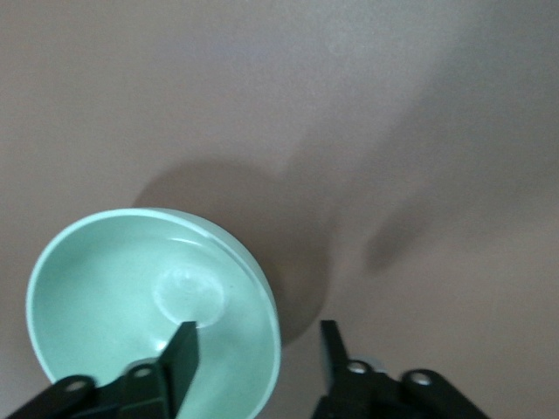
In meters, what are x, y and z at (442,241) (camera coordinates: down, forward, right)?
(0.017, 0.193, 0.092)

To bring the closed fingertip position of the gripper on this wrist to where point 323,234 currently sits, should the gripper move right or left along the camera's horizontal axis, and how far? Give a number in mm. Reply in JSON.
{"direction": "right", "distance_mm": 36}

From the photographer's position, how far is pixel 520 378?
0.204 meters

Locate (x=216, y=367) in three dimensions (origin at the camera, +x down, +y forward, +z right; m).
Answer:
(0.092, 0.199, -0.039)

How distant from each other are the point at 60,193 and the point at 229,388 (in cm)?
16.1

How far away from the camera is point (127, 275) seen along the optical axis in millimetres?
192

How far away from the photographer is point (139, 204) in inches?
8.29

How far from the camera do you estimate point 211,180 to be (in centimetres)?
20.2

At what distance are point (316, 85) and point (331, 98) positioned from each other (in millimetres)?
10

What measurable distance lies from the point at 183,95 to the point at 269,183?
0.070 meters

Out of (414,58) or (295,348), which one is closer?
(414,58)

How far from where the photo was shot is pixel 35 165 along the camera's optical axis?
0.215 metres

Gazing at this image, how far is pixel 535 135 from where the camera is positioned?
0.573 feet

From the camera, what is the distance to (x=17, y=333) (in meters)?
0.242

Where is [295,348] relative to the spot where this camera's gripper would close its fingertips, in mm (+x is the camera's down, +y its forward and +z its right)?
(30, 56, 20)

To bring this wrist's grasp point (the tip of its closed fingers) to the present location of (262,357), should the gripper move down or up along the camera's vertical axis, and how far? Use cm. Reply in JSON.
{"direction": "down", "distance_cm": 1.9}

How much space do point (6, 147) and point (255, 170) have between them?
0.163m

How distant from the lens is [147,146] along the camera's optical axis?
0.202 m

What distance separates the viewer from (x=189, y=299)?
0.205 metres

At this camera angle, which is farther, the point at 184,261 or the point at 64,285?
the point at 184,261

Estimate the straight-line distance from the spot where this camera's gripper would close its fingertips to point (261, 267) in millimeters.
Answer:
52

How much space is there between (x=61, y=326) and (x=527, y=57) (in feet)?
0.887

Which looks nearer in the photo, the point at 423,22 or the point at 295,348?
the point at 423,22

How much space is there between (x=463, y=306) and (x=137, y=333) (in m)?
0.195

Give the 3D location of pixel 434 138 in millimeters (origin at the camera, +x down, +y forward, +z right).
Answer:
(-39, 181, 82)
